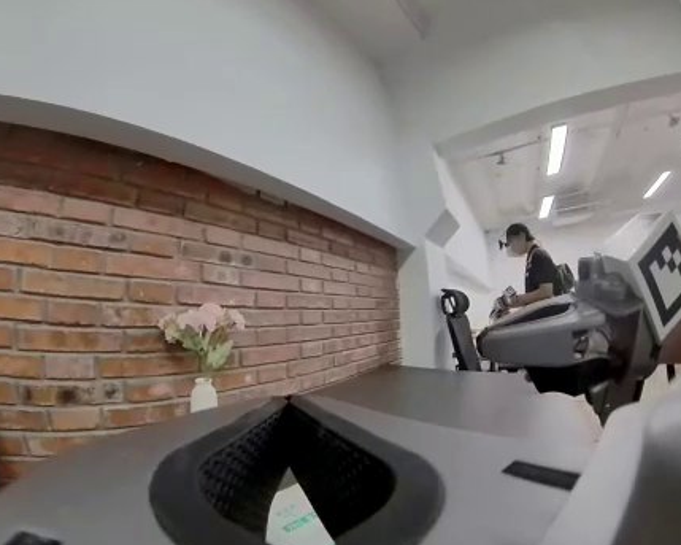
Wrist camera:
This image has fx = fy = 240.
When point [145, 108] and point [405, 270] are compared by distance to the camera, the closer is point [145, 108].
In camera coordinates, point [170, 170] has a depth of 52.6 cm.
The additional distance from the camera to point [281, 196], beyond point [242, 351], is 14.1 cm.
The distance from point [73, 340] to point [170, 170] is 50.4 cm.
